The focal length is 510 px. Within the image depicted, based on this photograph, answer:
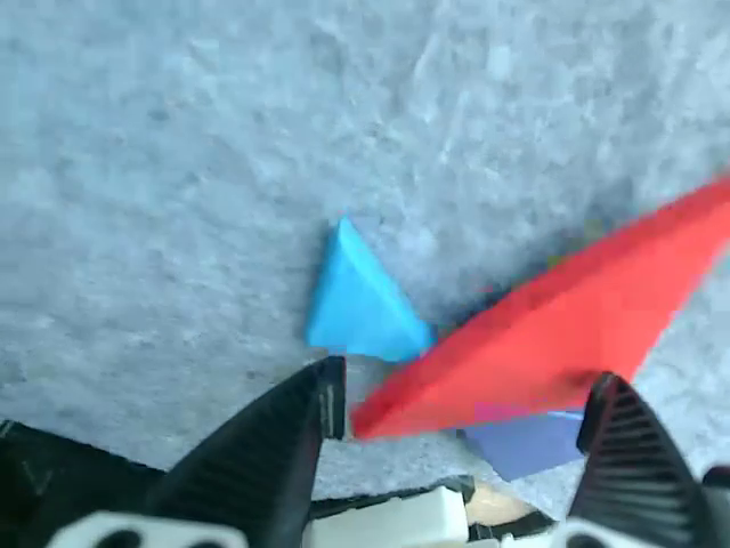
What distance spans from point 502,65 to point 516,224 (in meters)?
0.033

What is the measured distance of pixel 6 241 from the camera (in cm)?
10.9

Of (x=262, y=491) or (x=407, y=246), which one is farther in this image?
(x=407, y=246)

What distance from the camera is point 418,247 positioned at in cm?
11.3

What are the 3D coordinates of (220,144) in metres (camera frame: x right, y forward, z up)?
(-0.030, 0.098, 0.025)

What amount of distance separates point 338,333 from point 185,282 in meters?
0.036

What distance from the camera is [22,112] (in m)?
0.094

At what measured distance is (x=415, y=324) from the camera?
121 mm

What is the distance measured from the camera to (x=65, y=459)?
14.9 cm

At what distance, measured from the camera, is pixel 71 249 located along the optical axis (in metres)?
0.110

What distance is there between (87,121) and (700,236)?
4.54 inches

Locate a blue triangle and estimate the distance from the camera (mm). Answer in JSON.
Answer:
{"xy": [359, 303], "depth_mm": 112}

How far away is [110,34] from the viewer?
8.8 cm

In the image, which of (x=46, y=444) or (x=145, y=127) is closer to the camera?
(x=145, y=127)

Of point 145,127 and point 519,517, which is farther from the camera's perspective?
point 519,517

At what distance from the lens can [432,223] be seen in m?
0.110

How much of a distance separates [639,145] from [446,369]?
0.060m

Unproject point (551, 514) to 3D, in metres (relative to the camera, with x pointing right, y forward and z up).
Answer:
(0.061, 0.181, -0.084)
